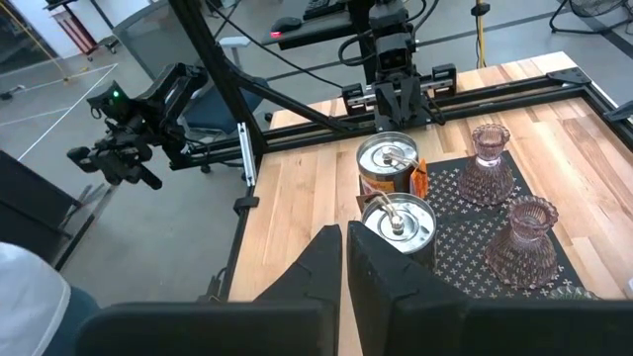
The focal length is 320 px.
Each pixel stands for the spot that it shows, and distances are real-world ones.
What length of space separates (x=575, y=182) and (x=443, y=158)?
21.9 centimetres

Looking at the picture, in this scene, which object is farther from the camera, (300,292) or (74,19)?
(74,19)

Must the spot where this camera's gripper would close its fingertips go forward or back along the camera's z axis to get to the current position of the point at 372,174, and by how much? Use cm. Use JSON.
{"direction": "forward", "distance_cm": 27.8}

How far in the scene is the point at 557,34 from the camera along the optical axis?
7.366 feet

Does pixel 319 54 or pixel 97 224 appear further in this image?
pixel 319 54

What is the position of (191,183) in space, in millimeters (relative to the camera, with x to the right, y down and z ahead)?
(-872, 25, 2286)

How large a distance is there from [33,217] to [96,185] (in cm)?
59.9

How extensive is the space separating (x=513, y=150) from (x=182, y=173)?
2255 millimetres

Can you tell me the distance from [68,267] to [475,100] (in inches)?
98.67

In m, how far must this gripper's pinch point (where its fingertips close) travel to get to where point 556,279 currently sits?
0.336

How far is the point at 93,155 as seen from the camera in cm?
65.9

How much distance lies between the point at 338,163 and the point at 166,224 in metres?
1.695

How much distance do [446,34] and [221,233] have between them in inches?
92.46

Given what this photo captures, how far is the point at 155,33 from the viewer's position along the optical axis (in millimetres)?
1901

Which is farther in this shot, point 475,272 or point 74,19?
point 74,19

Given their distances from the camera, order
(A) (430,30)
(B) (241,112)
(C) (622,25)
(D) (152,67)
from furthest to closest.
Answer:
(A) (430,30)
(C) (622,25)
(D) (152,67)
(B) (241,112)

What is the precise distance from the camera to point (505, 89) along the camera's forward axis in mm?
729

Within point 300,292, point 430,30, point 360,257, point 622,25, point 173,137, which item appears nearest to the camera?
point 300,292

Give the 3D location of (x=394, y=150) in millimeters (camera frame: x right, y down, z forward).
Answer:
(100, -36, 400)

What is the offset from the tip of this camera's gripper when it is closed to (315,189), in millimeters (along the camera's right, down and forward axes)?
(-8, 2, 598)

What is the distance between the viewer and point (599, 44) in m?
2.041

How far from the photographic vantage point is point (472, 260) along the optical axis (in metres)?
0.369

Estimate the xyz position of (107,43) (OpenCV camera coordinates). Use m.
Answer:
(-3.036, -2.016, 4.676)

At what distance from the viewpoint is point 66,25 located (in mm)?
4552

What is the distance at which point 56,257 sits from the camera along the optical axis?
2192mm

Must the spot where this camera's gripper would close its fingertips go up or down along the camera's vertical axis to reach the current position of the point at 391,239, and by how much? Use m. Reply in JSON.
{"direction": "down", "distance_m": 0.042}

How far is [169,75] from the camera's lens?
0.871 meters
